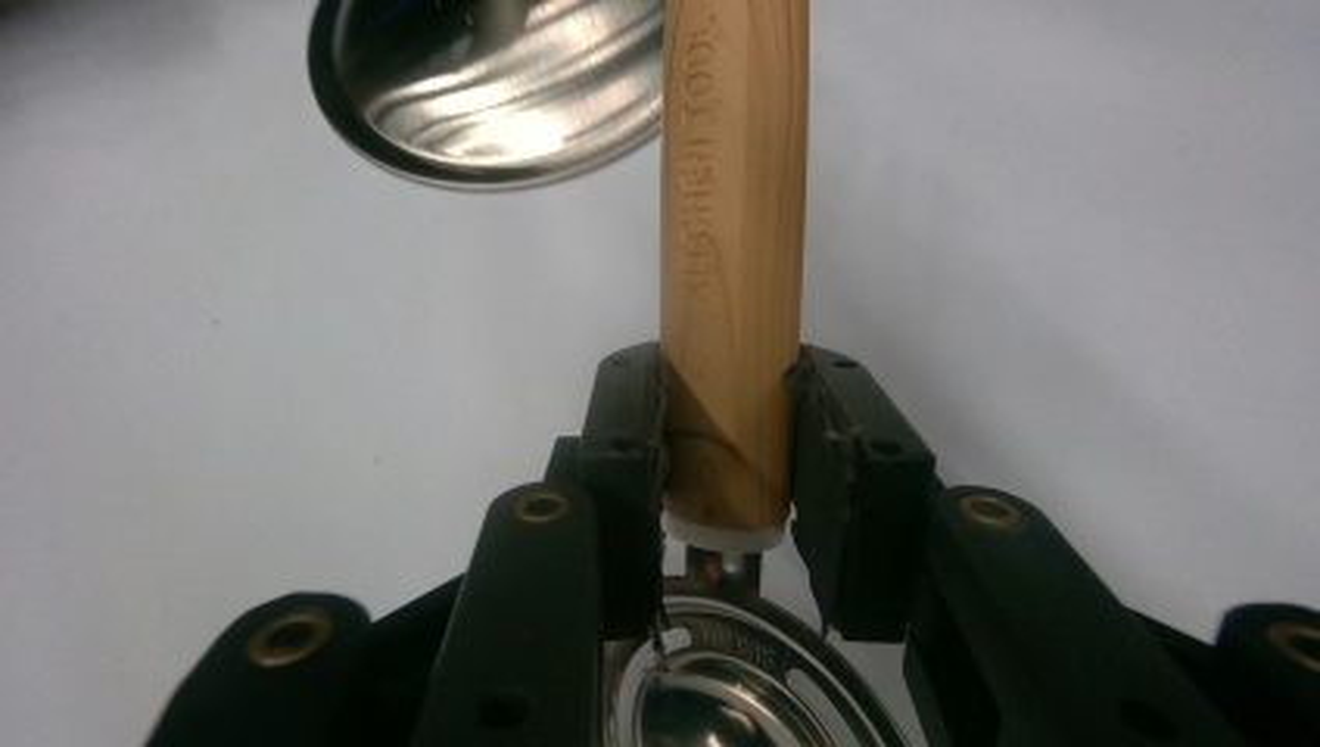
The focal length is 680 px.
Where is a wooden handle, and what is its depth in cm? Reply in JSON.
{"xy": [736, 38], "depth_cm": 9.1}
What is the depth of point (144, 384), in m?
0.195
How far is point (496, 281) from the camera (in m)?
0.196
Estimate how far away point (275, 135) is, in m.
0.223
